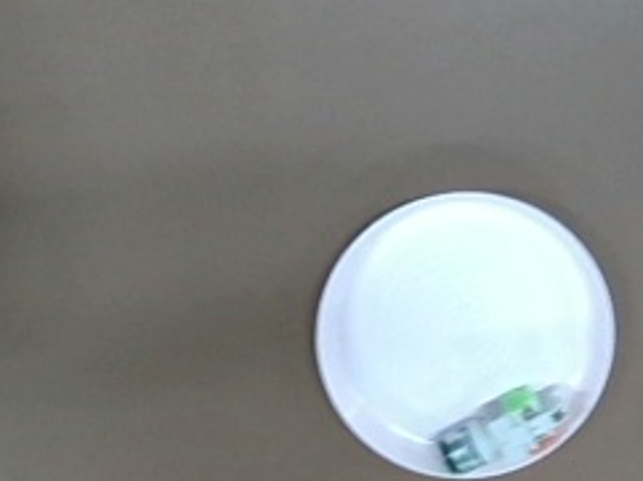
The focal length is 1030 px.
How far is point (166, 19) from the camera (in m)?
0.635
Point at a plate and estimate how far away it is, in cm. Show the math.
Position in the image: (466, 298)
Opposite edges: (317, 334), (615, 334)
Size in pixels = 615 - 317 = 298 px
True size ≈ 18.8 cm
Depth = focal length * true size / size in pixels = 1030 * 18.8 / 298 = 65.0 cm
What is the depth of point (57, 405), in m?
0.666
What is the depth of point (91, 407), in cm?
66.6
